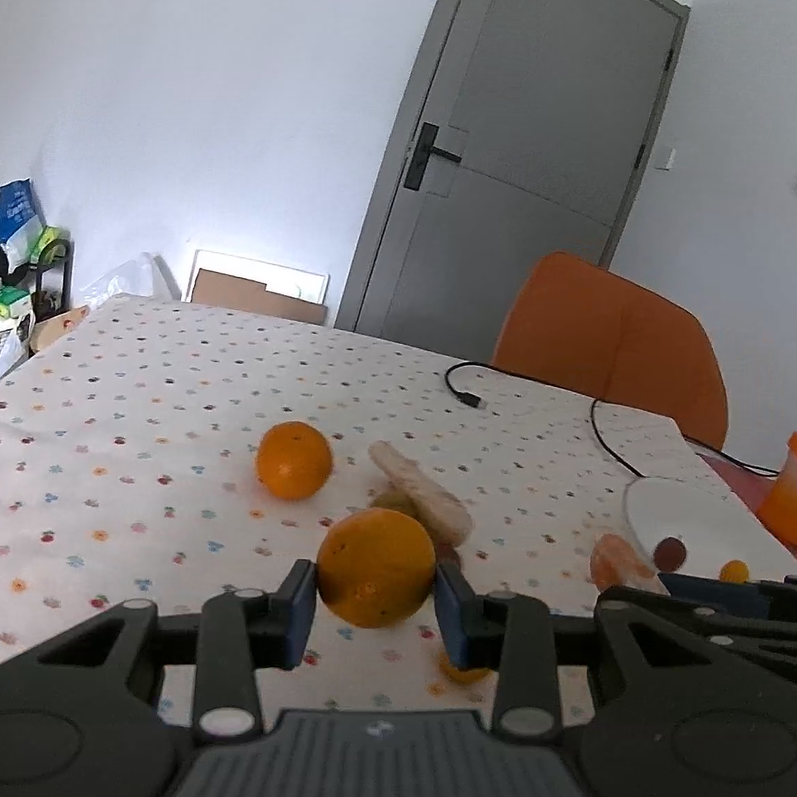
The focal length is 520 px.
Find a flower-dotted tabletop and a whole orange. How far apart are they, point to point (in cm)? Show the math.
Flower-dotted tabletop: at (108, 431), depth ≈ 27.7 cm
Whole orange: at (377, 567), depth ≈ 14.0 cm
Offset in the image plane ≈ 16.8 cm
Depth offset = 27.7 − 14.0 = 13.7 cm
Total distance = √(offset in the image plane² + depth offset²) = √(16.8² + 13.7²) = 21.7 cm
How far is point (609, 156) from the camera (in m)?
1.47
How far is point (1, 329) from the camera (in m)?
1.18
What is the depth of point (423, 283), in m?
1.68
